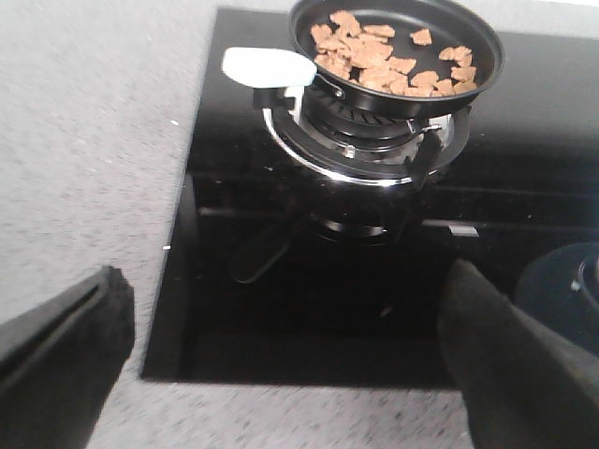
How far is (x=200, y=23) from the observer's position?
0.495 meters

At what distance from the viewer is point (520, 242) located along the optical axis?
0.345 m

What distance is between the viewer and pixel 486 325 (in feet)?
0.287

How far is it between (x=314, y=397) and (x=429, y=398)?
0.067m

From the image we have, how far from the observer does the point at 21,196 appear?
0.331m

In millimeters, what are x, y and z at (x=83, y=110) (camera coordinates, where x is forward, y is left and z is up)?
(392, 184, 79)

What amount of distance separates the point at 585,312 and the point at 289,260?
20.2cm

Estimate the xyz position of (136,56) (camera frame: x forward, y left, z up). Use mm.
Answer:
(447, 159, 142)

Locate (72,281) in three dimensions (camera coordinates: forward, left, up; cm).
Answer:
(28.6, 14.1, -4.8)

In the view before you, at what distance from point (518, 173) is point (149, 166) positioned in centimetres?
30.5

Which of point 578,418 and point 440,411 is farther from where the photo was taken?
point 440,411

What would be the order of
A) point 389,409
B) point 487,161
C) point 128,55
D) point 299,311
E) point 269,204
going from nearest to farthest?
point 389,409 < point 299,311 < point 269,204 < point 487,161 < point 128,55

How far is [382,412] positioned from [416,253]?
112 millimetres

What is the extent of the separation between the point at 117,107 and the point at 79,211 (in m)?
0.115

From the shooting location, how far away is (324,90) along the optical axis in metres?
0.330

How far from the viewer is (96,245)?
1.022ft

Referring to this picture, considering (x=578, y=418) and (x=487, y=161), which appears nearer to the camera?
(x=578, y=418)

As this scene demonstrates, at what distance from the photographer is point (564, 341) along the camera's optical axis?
0.074m

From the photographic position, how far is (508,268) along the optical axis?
0.329 metres

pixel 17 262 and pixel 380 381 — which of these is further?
pixel 17 262

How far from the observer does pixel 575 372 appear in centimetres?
6.7

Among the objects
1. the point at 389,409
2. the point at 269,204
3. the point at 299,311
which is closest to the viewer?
the point at 389,409

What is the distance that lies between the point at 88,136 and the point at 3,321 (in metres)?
0.163
